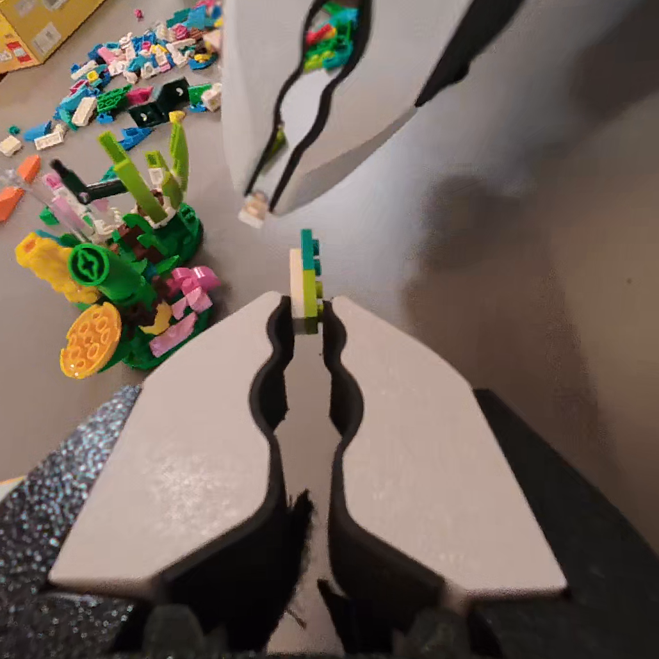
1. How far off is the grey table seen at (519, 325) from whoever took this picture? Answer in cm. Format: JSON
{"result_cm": 18.0}
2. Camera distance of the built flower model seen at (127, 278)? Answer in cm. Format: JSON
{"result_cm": 19.5}
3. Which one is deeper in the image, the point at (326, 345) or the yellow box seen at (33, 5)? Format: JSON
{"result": "yellow box seen at (33, 5)"}
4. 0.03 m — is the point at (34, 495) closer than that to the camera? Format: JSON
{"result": false}
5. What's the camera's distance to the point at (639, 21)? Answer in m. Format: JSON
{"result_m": 0.257}
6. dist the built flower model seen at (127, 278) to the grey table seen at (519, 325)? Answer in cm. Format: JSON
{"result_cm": 14.5}
